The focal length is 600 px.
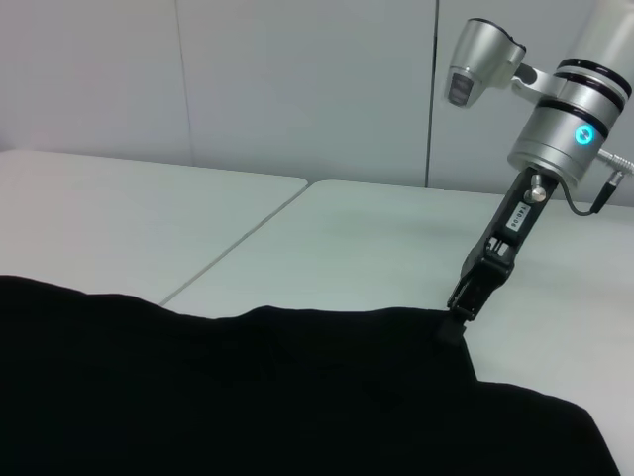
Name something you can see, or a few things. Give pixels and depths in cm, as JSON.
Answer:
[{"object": "pale wall", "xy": [296, 78], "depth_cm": 84.0}]

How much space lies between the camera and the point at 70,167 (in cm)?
96.8

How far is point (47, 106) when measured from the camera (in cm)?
100.0

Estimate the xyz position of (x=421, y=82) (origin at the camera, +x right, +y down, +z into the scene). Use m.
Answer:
(0.144, -0.205, 0.786)

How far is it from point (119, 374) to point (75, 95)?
0.663 m

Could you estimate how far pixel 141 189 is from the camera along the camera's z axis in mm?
852

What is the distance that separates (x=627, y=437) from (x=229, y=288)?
13.72 inches

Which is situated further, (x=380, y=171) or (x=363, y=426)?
(x=380, y=171)

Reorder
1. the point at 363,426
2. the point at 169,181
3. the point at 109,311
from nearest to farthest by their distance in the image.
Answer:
the point at 363,426, the point at 109,311, the point at 169,181

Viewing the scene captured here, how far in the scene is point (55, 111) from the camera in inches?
39.30

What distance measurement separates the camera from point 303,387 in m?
0.425

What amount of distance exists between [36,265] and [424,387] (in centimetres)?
43.3

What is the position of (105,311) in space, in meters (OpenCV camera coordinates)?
(-0.176, 0.061, 0.521)

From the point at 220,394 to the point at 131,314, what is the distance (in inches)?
5.39

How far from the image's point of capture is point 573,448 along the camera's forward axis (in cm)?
36.1

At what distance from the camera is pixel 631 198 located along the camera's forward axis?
755 millimetres

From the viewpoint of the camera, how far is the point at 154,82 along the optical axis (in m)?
0.917

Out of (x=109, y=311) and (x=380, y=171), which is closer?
(x=109, y=311)
